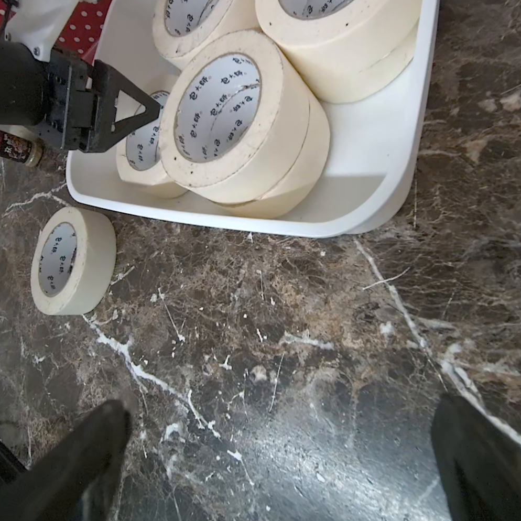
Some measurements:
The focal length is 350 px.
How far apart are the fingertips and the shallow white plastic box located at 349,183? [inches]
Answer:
7.7 inches
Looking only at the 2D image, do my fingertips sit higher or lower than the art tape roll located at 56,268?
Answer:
lower
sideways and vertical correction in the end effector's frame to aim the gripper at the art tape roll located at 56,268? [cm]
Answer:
left 28.7 centimeters / down 16.4 centimeters
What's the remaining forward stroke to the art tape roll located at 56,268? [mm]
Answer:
301 millimeters
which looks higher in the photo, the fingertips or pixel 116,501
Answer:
the fingertips
